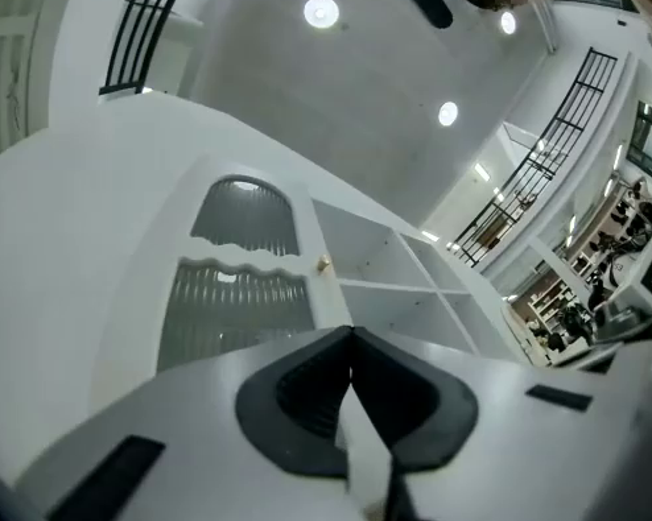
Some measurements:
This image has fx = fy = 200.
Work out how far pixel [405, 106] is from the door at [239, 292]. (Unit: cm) 542.1 centimeters
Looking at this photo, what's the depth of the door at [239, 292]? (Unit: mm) 258 millimeters
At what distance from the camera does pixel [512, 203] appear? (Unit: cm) 388.8 centimeters
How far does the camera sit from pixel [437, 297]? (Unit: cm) 55.5 centimeters
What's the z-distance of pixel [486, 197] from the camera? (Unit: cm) 501.9 centimeters
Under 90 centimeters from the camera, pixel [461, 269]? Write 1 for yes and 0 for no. 0
